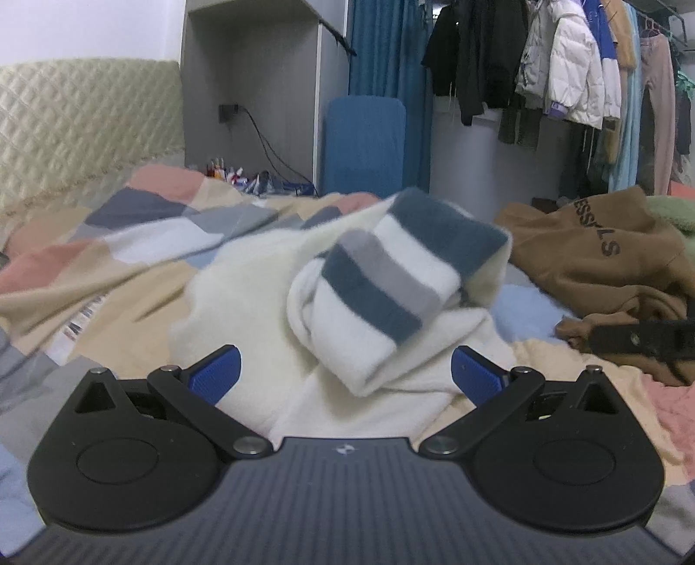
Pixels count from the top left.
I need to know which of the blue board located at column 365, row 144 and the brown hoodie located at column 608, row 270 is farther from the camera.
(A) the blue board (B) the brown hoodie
A

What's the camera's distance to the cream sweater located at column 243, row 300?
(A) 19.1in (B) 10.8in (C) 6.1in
B

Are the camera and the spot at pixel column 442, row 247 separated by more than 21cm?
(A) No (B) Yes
B

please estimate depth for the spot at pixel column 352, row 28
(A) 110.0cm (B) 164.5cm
B

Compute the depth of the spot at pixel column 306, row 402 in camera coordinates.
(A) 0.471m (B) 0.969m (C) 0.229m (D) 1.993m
C

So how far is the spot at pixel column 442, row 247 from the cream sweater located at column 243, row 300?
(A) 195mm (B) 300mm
A

